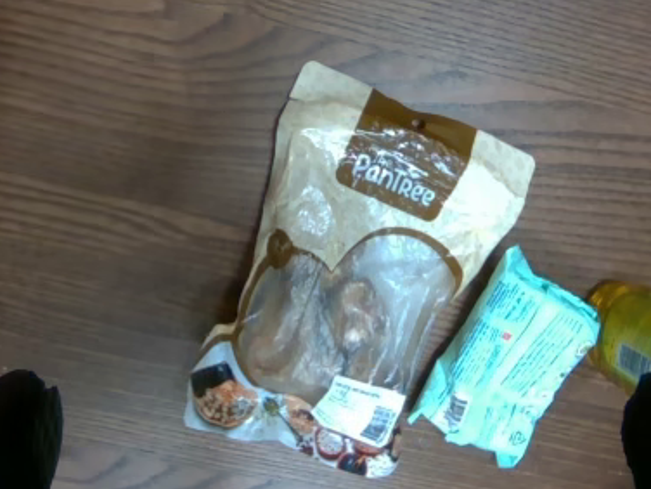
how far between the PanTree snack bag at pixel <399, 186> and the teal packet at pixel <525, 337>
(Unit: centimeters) About 11.8 cm apart.
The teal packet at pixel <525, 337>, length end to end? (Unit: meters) It comes to about 0.115 m.
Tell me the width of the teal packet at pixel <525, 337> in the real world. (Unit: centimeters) Just about 7.1 cm.
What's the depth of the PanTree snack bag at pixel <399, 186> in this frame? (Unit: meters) The camera is 0.332 m from the PanTree snack bag at pixel <399, 186>.
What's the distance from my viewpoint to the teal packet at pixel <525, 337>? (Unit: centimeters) The teal packet at pixel <525, 337> sits about 33.6 cm away.
